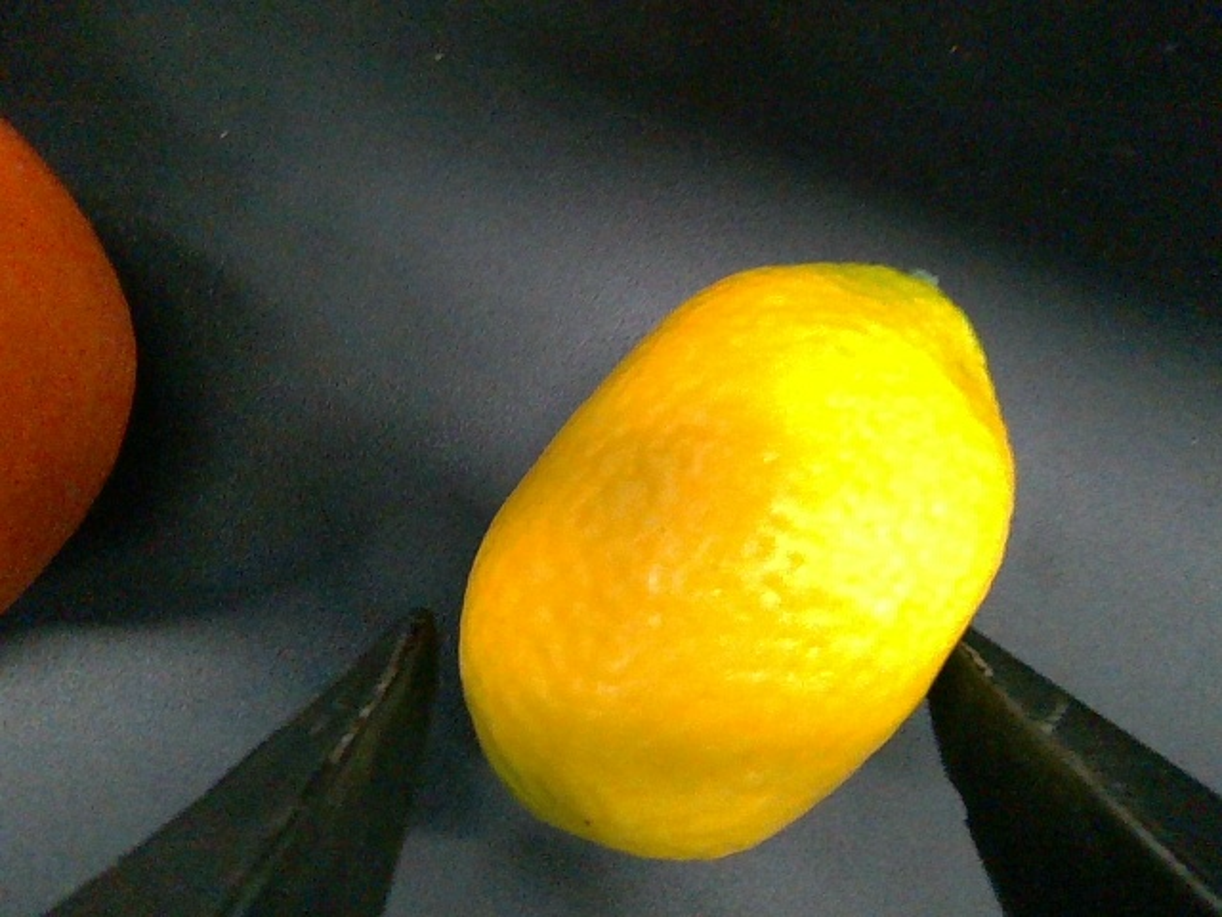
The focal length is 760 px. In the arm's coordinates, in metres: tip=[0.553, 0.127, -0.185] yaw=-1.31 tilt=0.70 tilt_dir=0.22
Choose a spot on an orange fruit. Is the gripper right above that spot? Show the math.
Orange fruit: at (48, 365)
Spot straight below the gripper: (671, 638)
Gap right in the image: about -0.076 m
Gap up in the image: about 0.031 m
Image right, in the arm's axes = (cos(yaw), sin(yaw)) = (cos(-1.31), sin(-1.31)) = (0.258, -0.966)
Image up, in the arm's axes = (-sin(yaw), cos(yaw)) = (0.966, 0.258)
Move = gap right * image right + gap up * image up = -0.076 * (0.258, -0.966) + 0.031 * (0.966, 0.258) = (0.010, 0.081) m
Target = tip + move = (0.553, 0.127) + (0.010, 0.081) = (0.563, 0.208) m
Length of the move = sqrt(0.010^2 + 0.081^2) = 0.082 m
Lined up (within 0.02 m)? 0.082 >= 0.02, so no
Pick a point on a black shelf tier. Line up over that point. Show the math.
Black shelf tier: at (575, 172)
Spot straight below the gripper: (671, 638)
Gap right in the image: about -0.015 m
Gap up in the image: about 0.076 m
Image right, in the arm's axes = (cos(yaw), sin(yaw)) = (cos(-1.31), sin(-1.31)) = (0.258, -0.966)
Image up, in the arm's axes = (-sin(yaw), cos(yaw)) = (0.966, 0.258)
Move = gap right * image right + gap up * image up = -0.015 * (0.258, -0.966) + 0.076 * (0.966, 0.258) = (0.070, 0.034) m
Target = tip + move = (0.553, 0.127) + (0.070, 0.034) = (0.623, 0.161) m
Length of the move = sqrt(0.070^2 + 0.034^2) = 0.078 m
Lined up before the move (within 0.02 m)? 0.078 >= 0.02, so no
